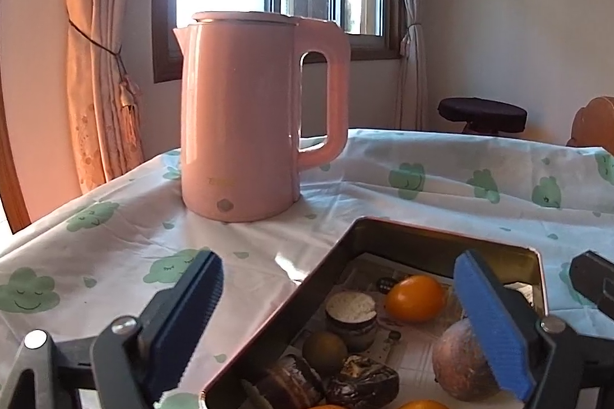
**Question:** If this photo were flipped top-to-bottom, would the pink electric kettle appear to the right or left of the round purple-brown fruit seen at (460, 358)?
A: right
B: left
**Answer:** B

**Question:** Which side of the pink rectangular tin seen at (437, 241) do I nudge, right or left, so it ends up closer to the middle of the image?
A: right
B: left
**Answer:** A

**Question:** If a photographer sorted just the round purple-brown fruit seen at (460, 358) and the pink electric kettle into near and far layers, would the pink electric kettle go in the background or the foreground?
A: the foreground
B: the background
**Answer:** B

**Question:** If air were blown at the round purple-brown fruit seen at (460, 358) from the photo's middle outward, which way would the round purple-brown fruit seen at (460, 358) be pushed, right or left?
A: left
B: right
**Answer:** B

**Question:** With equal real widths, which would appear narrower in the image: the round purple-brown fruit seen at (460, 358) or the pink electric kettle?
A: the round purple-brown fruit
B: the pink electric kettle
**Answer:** B

